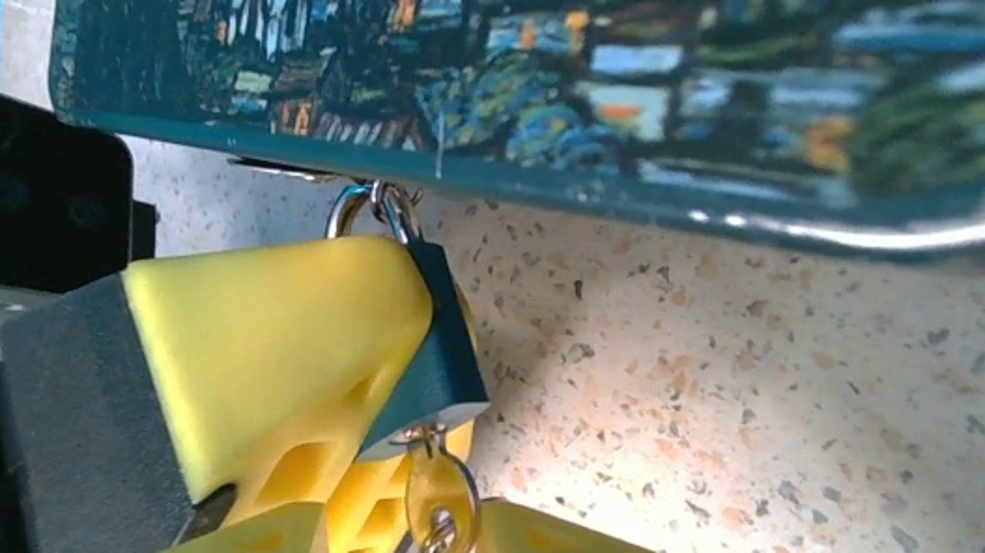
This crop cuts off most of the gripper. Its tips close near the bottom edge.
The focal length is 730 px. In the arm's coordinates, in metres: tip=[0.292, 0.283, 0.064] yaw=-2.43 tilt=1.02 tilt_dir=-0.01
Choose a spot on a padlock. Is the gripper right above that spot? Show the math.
Padlock: pixel (447, 346)
Going straight down, the gripper lands at: (639, 493)
Offset right in the image ≈ -0.003 m
Offset up in the image ≈ 0.025 m
Image right, in the arm's axes = (cos(yaw), sin(yaw)) = (cos(-2.43), sin(-2.43)) = (-0.757, -0.653)
Image up, in the arm's axes = (-sin(yaw), cos(yaw)) = (0.653, -0.757)
Move = offset right × image right + offset up × image up = -0.003 × (-0.757, -0.653) + 0.025 × (0.653, -0.757) = (0.019, -0.017) m
New position = tip + move = (0.292, 0.283) + (0.019, -0.017) = (0.311, 0.266) m
Distance to move = √(0.019² + (-0.017)²) = 0.025 m
Lined up (within 0.02 m)? 0.025 ≥ 0.02, so no
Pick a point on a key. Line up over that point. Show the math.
Key: pixel (438, 488)
Going straight down, the gripper lands at: (639, 493)
Offset right in the image ≈ -0.005 m
Offset up in the image ≈ 0.005 m
Image right, in the arm's axes = (cos(yaw), sin(yaw)) = (cos(-2.43), sin(-2.43)) = (-0.757, -0.653)
Image up, in the arm's axes = (-sin(yaw), cos(yaw)) = (0.653, -0.757)
Move = offset right × image right + offset up × image up = -0.005 × (-0.757, -0.653) + 0.005 × (0.653, -0.757) = (0.007, -0.001) m
New position = tip + move = (0.292, 0.283) + (0.007, -0.001) = (0.299, 0.282) m
Distance to move = √(0.007² + (-0.001)²) = 0.007 m
Lined up before the move (within 0.02 m)? 0.007 < 0.02, so yes
